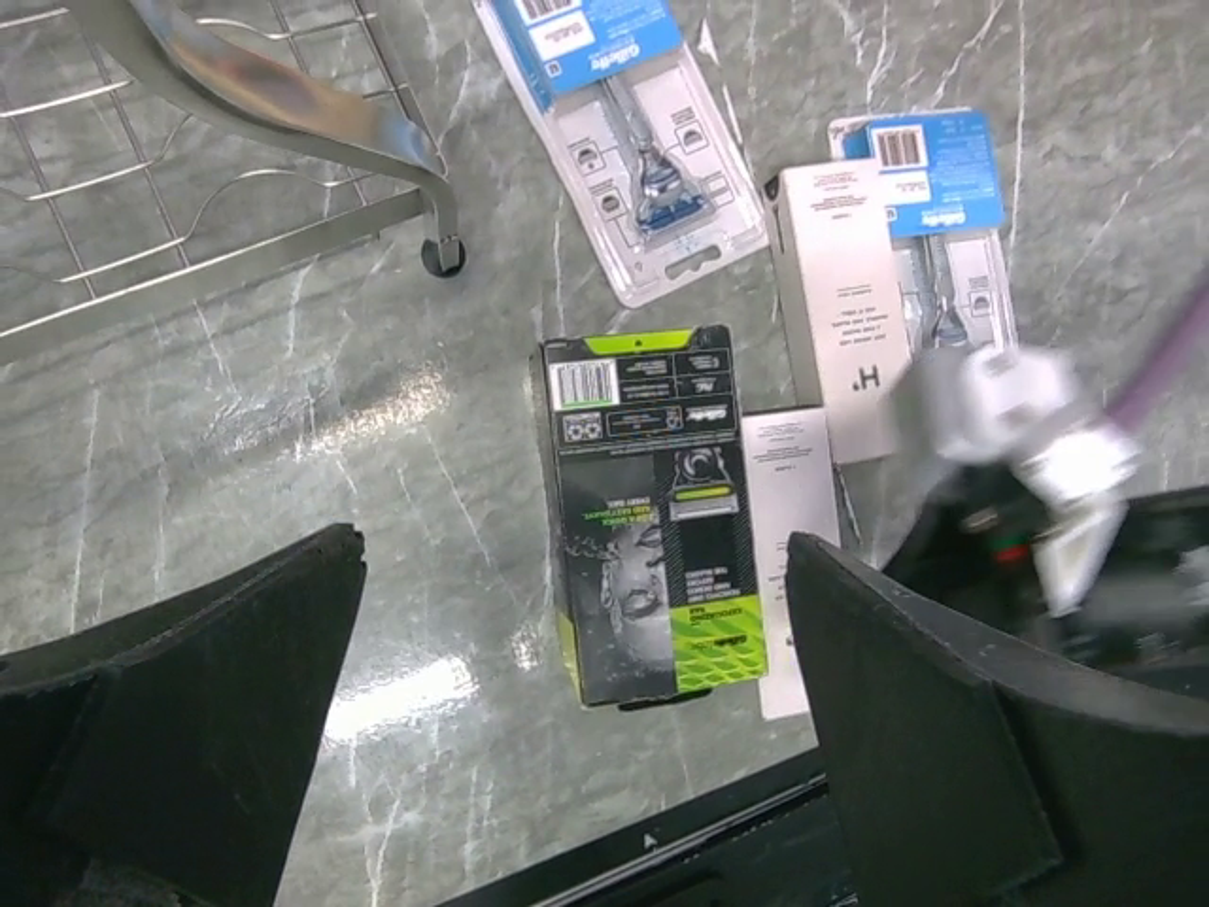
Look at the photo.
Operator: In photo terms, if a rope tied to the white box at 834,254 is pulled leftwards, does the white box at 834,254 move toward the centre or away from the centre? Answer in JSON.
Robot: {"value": "toward the centre"}
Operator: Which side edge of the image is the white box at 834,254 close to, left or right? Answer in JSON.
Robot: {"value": "right"}
